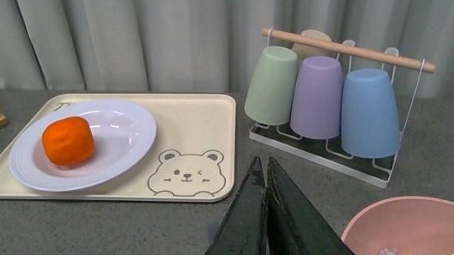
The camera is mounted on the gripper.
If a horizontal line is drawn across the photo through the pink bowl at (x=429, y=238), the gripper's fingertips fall above it.
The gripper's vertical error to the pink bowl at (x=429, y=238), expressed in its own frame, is 24.0 centimeters down.
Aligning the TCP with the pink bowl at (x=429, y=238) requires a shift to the right.
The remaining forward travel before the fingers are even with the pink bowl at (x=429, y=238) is 14.9 centimeters.
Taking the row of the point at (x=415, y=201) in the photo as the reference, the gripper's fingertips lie above it.
